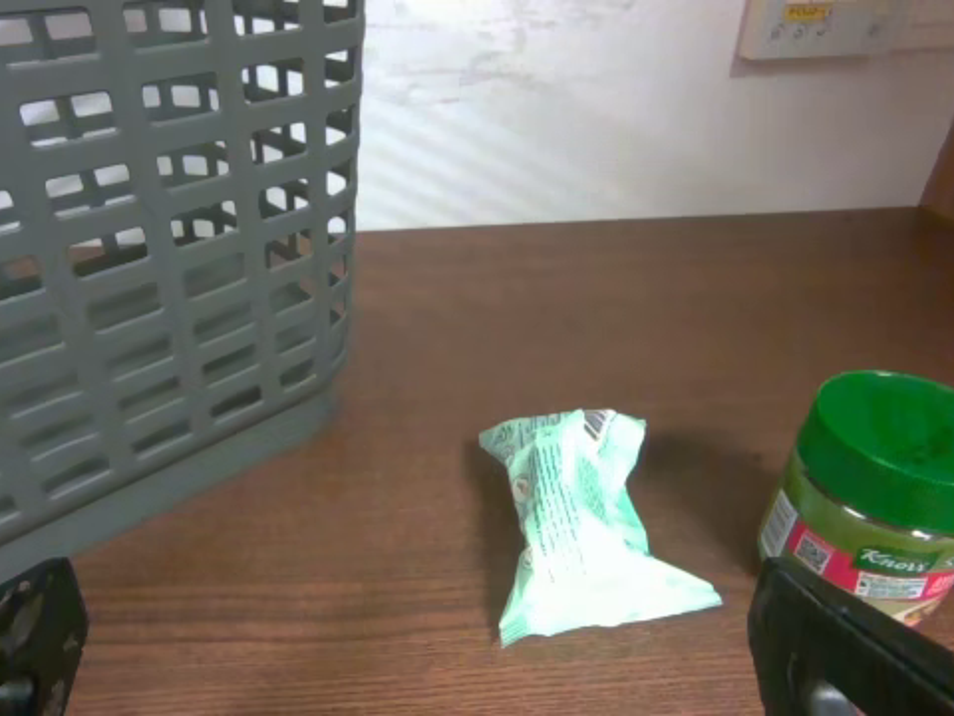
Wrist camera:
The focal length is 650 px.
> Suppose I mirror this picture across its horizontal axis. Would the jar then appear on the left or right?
Right
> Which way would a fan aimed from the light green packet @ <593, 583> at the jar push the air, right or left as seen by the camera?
Right
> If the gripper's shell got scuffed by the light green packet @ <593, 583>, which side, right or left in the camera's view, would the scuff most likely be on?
Right
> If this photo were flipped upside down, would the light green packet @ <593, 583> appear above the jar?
Yes
